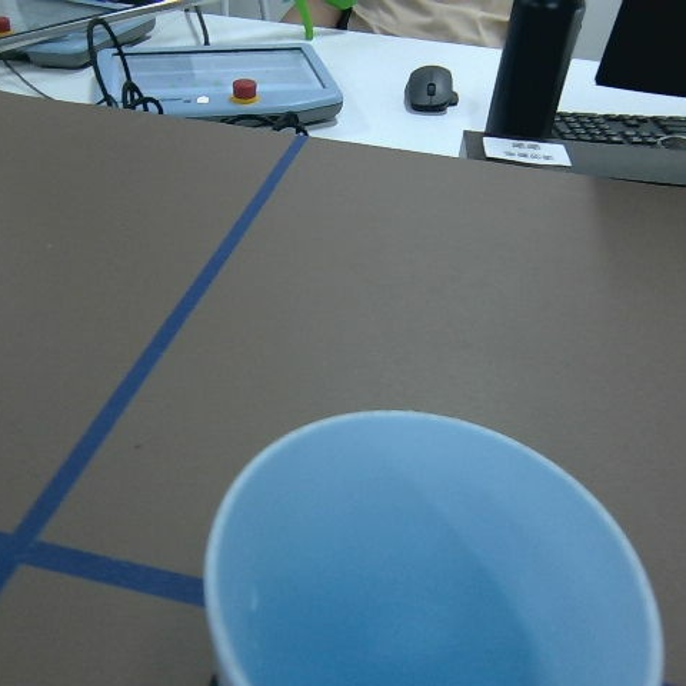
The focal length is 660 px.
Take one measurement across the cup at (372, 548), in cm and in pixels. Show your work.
Physical size ≈ 9.0 cm
Opposite edges: (206, 548), (632, 548)
Size in the image = 632 - 206 = 426 px
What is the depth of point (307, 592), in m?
0.17
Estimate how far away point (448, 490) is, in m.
0.17
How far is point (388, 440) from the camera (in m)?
0.16
